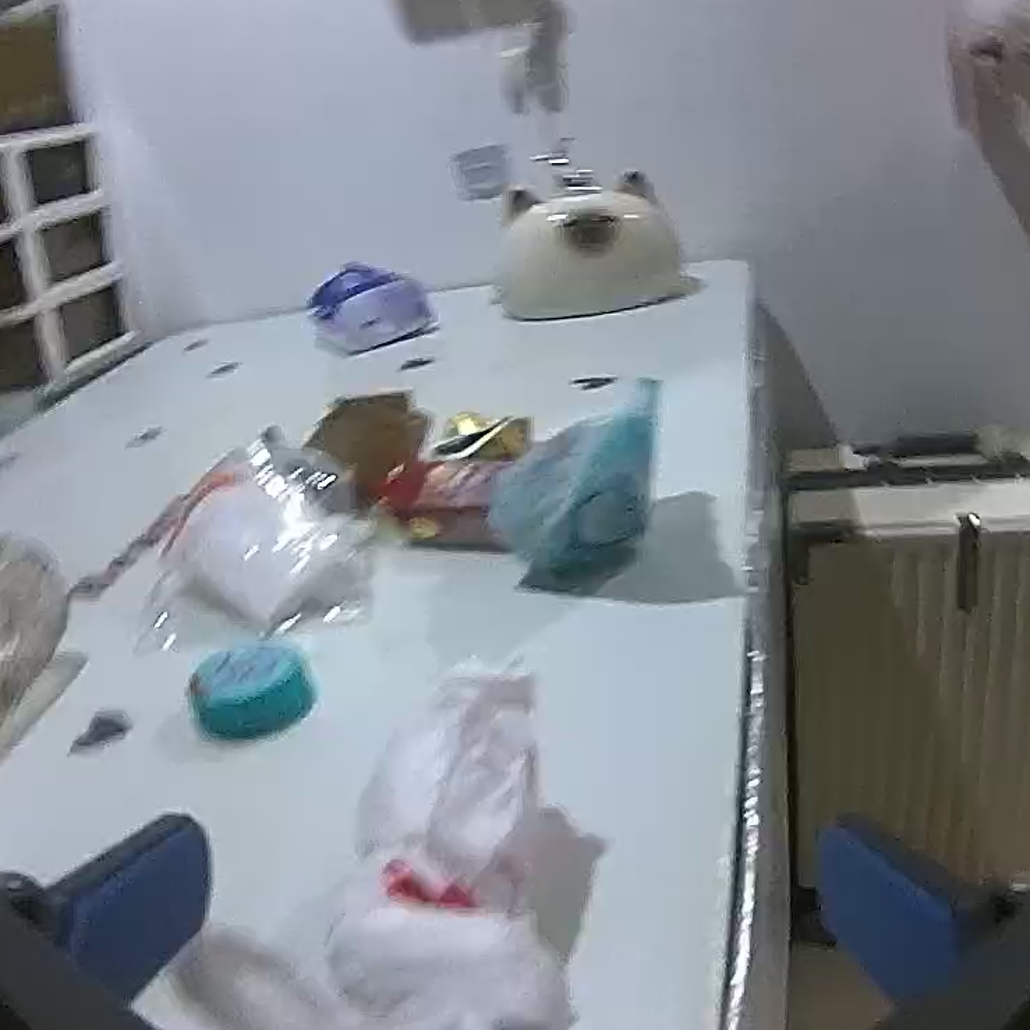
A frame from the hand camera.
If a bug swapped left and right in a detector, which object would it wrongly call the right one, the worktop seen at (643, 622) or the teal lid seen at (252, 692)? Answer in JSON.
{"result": "the teal lid"}
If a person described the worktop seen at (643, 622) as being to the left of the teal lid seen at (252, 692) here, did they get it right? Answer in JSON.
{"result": "no"}
